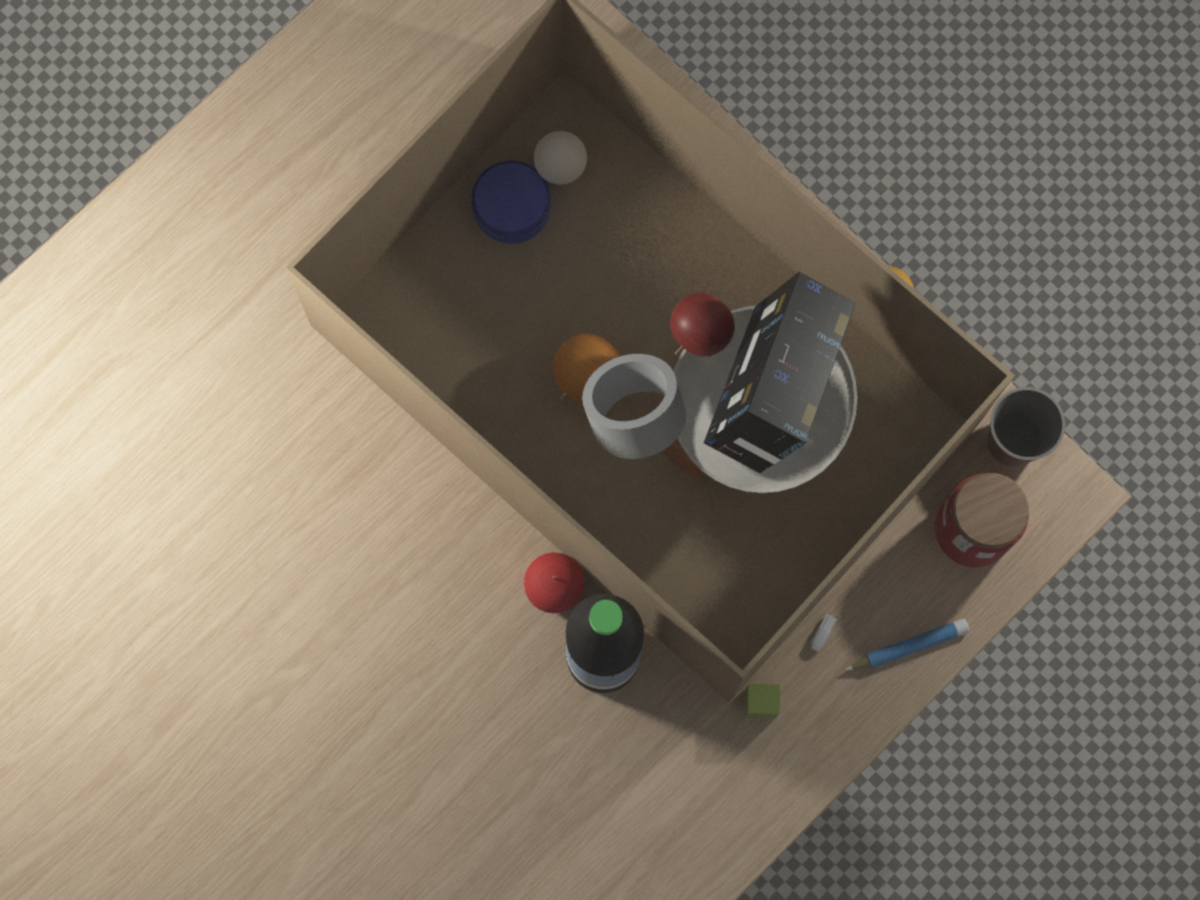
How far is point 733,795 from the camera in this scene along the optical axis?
244.5cm

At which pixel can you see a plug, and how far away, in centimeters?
[822,633], 246.7 centimeters

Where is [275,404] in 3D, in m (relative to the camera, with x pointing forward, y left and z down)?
(2.528, 0.346, -0.048)

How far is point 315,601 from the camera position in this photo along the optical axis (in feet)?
8.149

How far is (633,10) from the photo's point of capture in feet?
10.944

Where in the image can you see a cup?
(1025, 426)

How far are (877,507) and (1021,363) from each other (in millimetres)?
799

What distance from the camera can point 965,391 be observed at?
2451 mm

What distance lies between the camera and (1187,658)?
314.9 cm

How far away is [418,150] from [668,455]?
413 mm

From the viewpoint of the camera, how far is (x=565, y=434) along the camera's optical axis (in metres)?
2.520

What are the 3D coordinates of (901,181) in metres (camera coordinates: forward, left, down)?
(3.286, -0.417, -0.372)

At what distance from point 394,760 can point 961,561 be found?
2.047 ft

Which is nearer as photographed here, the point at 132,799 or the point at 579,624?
the point at 579,624

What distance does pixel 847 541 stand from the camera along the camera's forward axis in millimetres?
2498

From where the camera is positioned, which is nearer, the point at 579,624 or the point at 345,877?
the point at 579,624

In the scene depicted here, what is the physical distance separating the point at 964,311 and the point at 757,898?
0.842m

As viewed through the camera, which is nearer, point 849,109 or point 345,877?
point 345,877

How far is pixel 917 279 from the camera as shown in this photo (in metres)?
3.256
